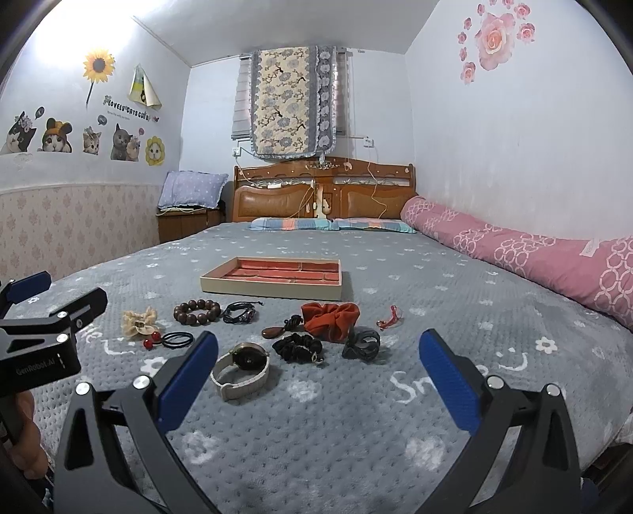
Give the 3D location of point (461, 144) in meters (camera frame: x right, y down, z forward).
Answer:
(0.977, -0.776, 1.306)

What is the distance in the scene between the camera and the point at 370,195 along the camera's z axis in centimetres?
216.2

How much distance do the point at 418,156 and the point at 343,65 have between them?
4.261 ft

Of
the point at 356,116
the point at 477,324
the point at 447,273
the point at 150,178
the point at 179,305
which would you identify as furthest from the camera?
the point at 356,116

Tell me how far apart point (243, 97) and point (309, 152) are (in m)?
1.005

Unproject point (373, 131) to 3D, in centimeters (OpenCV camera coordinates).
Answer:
(56.3, -128.6, 216.4)

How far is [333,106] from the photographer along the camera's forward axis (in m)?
2.031

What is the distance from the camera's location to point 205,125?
2.188m

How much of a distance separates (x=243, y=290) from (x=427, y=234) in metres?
1.426

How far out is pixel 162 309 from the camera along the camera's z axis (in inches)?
16.40

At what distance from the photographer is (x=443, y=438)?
15.7cm

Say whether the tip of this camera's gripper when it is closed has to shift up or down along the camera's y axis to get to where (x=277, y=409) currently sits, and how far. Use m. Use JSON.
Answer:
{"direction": "down", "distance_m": 0.113}

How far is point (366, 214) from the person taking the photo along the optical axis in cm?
214.3

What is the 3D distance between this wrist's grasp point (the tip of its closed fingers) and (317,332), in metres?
0.241

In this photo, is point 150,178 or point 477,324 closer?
point 477,324

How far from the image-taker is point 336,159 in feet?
7.269

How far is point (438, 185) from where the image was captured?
68.16 inches

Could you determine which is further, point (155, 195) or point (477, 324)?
point (155, 195)

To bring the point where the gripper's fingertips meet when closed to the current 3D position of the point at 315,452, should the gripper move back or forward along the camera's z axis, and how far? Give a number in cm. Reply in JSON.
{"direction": "forward", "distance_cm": 3.0}

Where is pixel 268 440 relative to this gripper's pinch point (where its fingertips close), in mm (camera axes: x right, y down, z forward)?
(-44, 123, 40)

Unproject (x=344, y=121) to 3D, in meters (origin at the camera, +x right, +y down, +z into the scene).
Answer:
(0.266, -1.363, 2.134)

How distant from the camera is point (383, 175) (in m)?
2.226

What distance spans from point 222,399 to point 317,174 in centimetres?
225.5

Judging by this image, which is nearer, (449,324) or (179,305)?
(449,324)

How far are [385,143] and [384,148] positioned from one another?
54mm

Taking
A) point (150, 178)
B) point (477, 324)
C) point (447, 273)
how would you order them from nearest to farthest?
point (477, 324) → point (447, 273) → point (150, 178)

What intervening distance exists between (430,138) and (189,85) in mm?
2726
